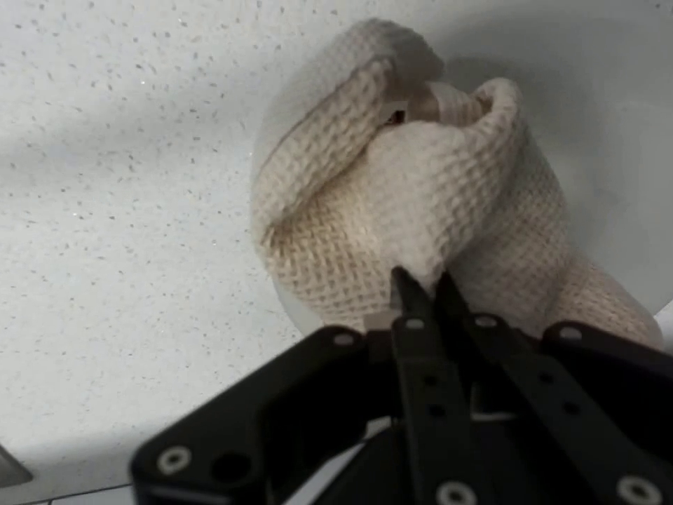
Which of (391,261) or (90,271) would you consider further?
(90,271)

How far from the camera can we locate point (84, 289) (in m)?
0.324

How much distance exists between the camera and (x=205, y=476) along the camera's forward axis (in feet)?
0.277

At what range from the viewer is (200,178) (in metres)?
0.282

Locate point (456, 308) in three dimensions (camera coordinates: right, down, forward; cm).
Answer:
(3.3, 1.5, 14.1)

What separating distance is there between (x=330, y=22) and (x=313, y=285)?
0.136 m

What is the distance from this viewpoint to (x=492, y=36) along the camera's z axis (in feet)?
0.795

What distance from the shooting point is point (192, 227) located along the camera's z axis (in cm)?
30.0

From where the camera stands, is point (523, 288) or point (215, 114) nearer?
point (523, 288)

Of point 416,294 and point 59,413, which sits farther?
point 59,413

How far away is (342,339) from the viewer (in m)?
0.121

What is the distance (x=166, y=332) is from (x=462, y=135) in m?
0.270

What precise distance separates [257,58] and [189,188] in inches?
3.23

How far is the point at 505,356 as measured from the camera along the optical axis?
0.110 meters

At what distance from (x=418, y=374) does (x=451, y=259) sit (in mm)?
57

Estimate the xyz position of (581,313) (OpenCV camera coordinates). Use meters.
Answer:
(0.081, 0.020, 0.171)

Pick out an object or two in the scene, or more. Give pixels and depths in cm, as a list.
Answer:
- beige woven cloth (436, 179): 14.1 cm

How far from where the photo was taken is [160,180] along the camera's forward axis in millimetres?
281
